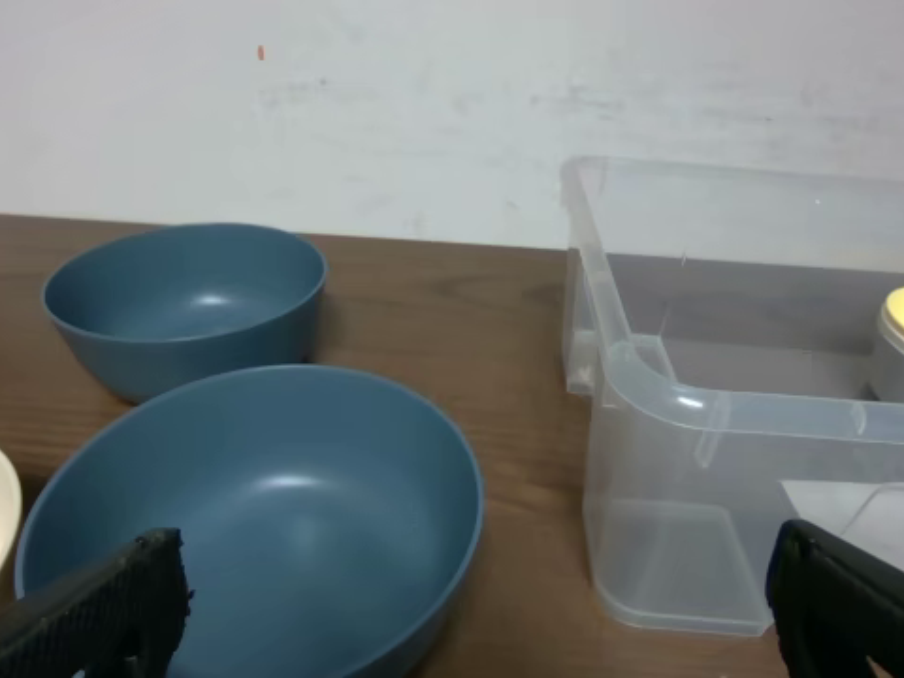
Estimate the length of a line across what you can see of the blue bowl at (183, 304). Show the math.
Actual size ≈ 15.8 cm
Edges: (64, 337), (327, 269)
Apparent size = √((327 - 64)² + (337 - 269)²) = 272 px
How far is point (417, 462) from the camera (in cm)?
29.7
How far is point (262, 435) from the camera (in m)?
0.314
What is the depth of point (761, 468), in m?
0.201
